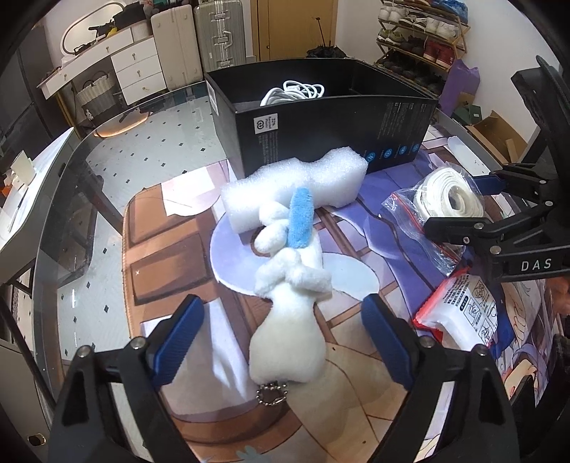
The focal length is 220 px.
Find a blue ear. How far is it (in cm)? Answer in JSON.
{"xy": [301, 211], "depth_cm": 11.1}
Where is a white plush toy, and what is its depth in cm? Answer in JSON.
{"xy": [288, 348], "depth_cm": 8.9}
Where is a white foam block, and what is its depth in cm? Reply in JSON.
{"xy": [333, 179], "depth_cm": 12.6}
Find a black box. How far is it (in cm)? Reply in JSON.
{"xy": [367, 111], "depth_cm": 11.8}
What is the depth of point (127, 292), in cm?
11.8
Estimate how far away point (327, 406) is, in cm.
8.8
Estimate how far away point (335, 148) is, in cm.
13.5
